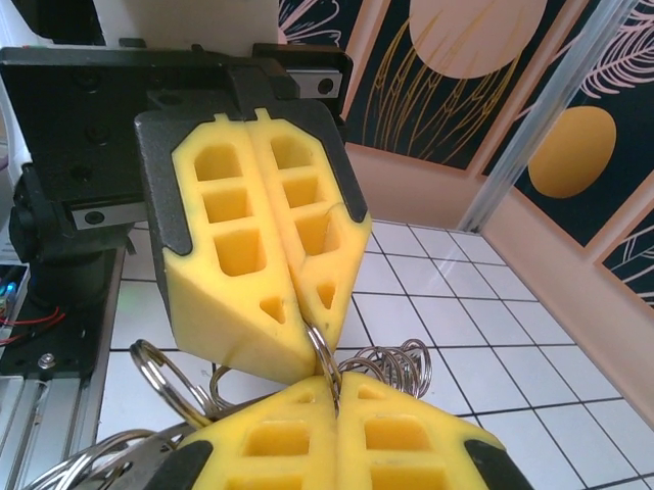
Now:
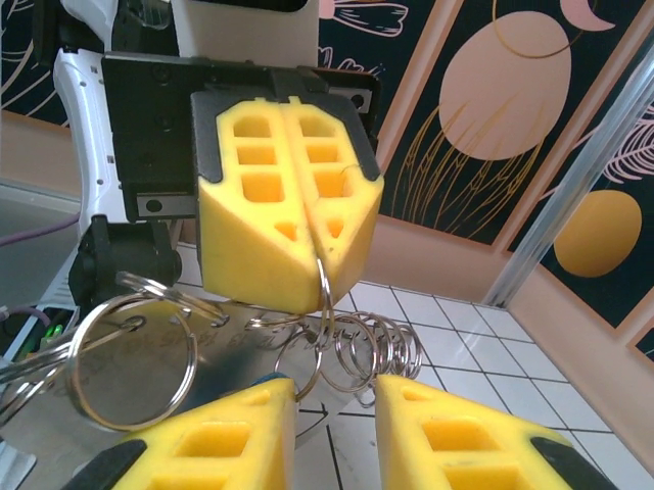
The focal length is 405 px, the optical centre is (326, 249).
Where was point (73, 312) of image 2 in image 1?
[25, 270]
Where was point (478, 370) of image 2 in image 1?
[452, 295]
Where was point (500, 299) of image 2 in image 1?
[474, 224]
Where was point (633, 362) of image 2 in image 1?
[599, 279]
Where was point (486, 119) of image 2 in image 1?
[461, 32]
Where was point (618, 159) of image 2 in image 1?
[597, 72]
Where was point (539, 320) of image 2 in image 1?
[511, 242]
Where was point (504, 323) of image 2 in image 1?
[478, 247]
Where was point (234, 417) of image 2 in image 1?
on the gripper
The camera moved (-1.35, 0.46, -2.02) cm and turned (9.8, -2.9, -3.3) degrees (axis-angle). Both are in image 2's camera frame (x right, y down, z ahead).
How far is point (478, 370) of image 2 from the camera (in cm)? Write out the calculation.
Same point in image 1: (452, 295)
Lens distortion: small
Without the rotation = (452, 295) rotated by (-9.8, 2.9, 3.3) degrees = (475, 377)
Disparity in y = 377 - 370 = 7 px, too small to triangulate
Depth by eye ≈ 65.3 cm
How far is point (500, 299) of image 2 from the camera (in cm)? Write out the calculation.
Same point in image 1: (474, 224)
Lens distortion: small
Without the rotation = (474, 224) rotated by (-9.8, 2.9, 3.3) degrees = (498, 303)
Disparity in y = 303 - 299 = 4 px, too small to triangulate
Depth by eye ≈ 94.8 cm
